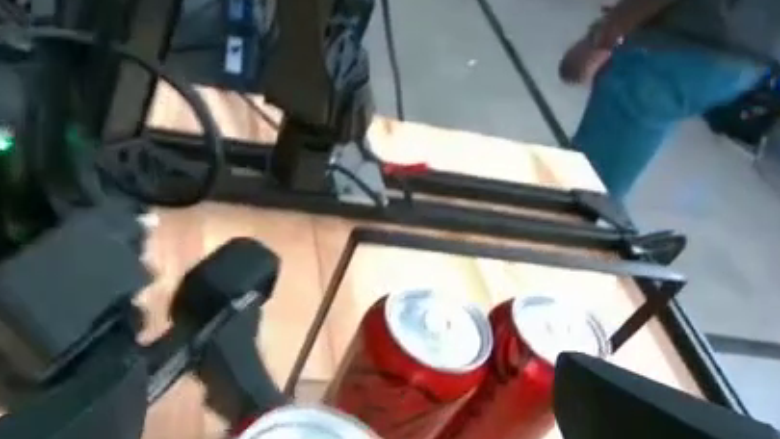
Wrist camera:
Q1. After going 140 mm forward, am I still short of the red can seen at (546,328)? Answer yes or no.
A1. Yes.

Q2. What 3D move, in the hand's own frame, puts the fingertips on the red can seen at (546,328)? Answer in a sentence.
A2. The gripper should go 112 mm right, 77 mm down and 191 mm forward.

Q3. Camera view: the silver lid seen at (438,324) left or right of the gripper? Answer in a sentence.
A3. Compared with the jaws, the silver lid seen at (438,324) is off to the right.

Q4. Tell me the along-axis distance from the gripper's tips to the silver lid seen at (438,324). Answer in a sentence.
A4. Along the gripper's pointing direction, the silver lid seen at (438,324) lies ahead of the fingertips by 172 mm.

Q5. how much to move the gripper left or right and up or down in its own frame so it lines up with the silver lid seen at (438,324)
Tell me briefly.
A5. Move 53 mm right and 67 mm down.

